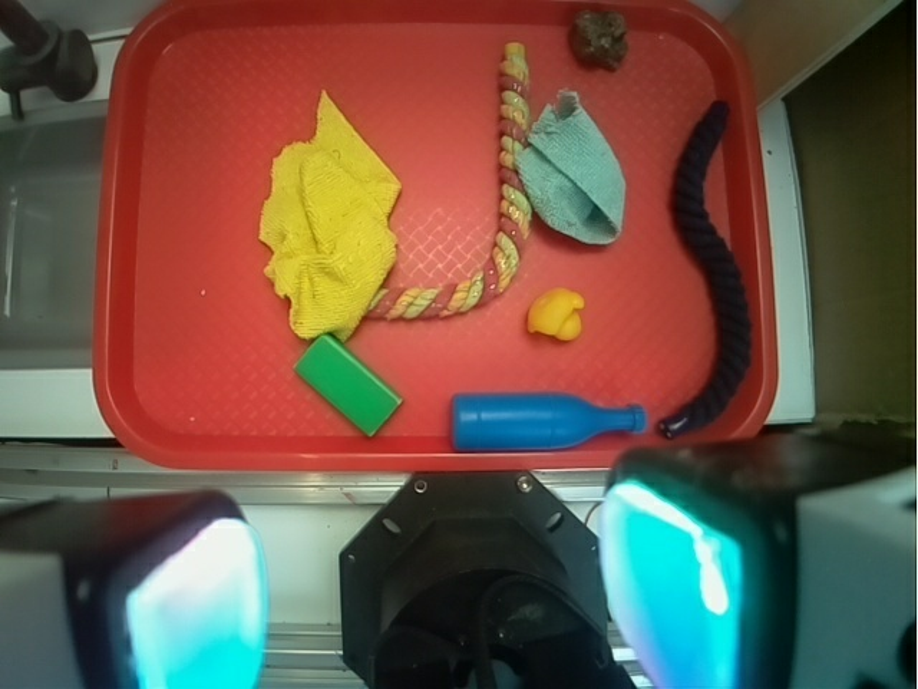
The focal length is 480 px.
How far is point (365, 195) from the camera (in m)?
0.28
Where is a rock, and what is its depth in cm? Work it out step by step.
Location: (597, 38)
Endpoints: (569, 38), (625, 42)
Size in pixels = √((625 - 569)² + (42 - 38)²) = 56 px
Actual size ≈ 3.5 cm
Distance from the camera = focal length · actual size / size in pixels = 480 · 3.5 / 56 = 30.0 cm
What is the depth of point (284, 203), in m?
0.28
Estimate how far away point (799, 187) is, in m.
0.31
